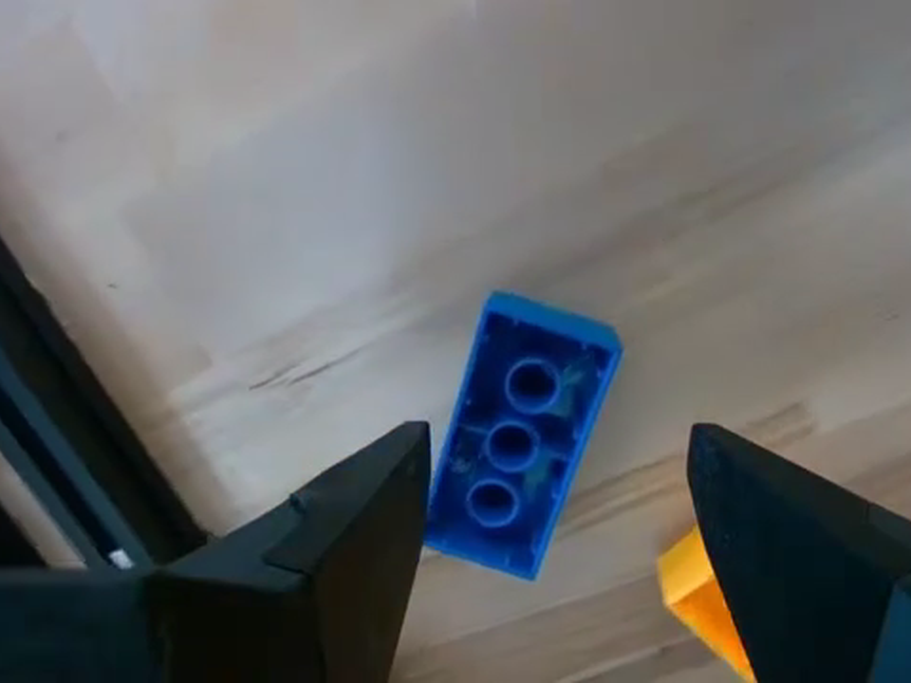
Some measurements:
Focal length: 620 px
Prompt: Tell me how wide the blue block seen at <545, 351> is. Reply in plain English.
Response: The width of the blue block seen at <545, 351> is 0.03 m.

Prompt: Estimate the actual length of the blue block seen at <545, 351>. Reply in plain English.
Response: Measured end to end, the blue block seen at <545, 351> is approximately 0.07 m.

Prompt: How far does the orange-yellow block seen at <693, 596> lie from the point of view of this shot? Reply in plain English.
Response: Along the camera's viewing axis, the orange-yellow block seen at <693, 596> is 0.16 m out.

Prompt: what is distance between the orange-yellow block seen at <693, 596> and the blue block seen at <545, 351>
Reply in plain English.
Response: The orange-yellow block seen at <693, 596> and the blue block seen at <545, 351> sit about 0.08 m from each other.

